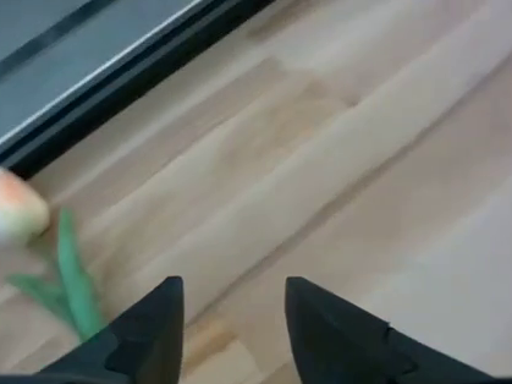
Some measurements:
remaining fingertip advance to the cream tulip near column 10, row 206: 0.119 m
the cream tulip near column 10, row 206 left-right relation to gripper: left
